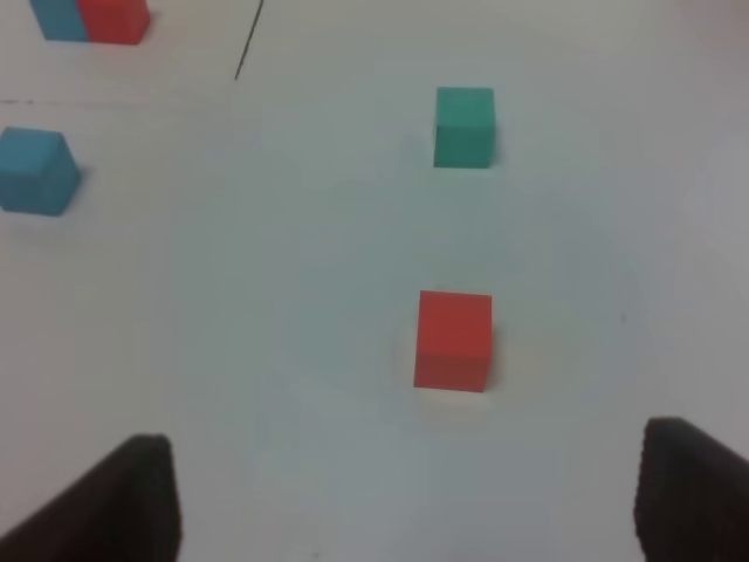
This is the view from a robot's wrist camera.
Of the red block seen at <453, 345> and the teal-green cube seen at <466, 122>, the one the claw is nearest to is the red block.
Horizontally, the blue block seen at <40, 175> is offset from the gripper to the left.
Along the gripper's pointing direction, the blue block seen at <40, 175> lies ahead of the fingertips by fourteen inches.
